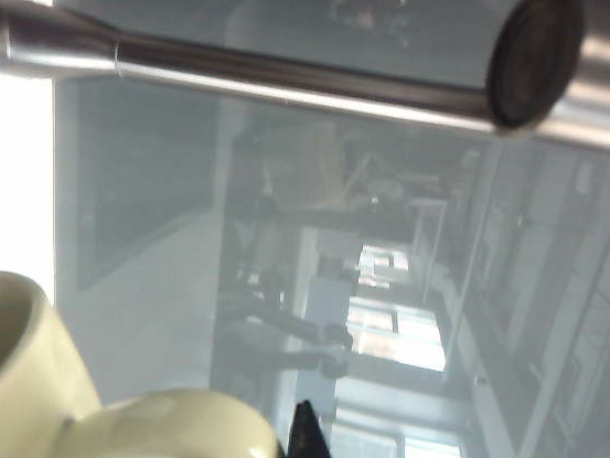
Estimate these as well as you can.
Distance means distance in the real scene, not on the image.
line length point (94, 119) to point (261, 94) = 16.4 cm
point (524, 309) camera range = 36.0 cm
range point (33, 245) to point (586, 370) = 41.7 cm
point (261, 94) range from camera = 25.3 cm
